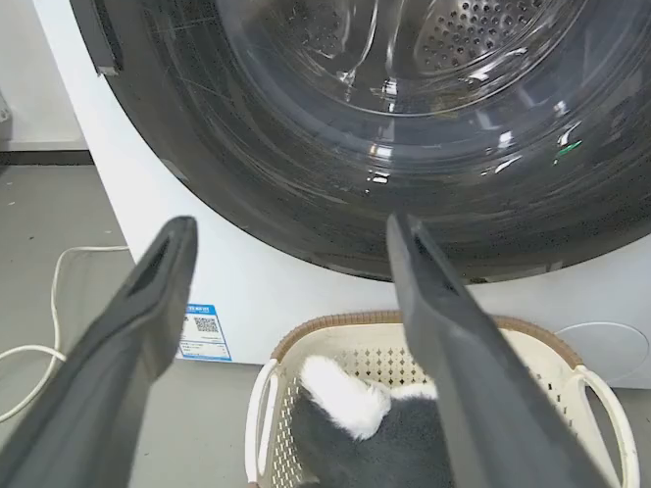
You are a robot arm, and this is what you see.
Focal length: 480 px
**Question:** Okay, how far behind the washing machine door at (231, 135) does the white machine at (309, 301) sit?
**Answer:** 15.3 centimeters

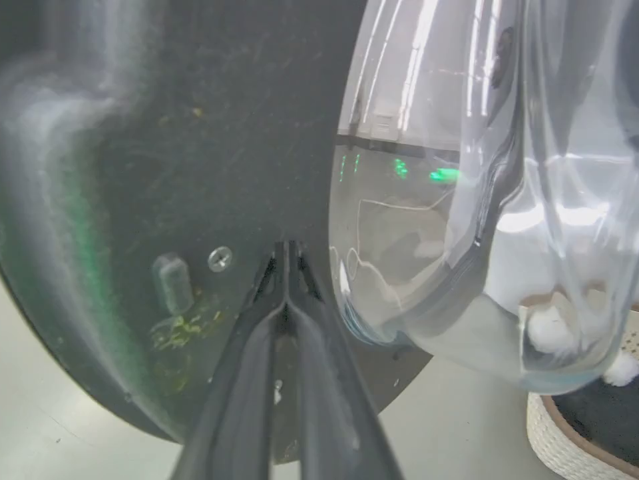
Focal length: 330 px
**Question:** Okay, how far behind point (624, 445) does point (502, 432) sit?
**Answer:** 8.8 centimeters

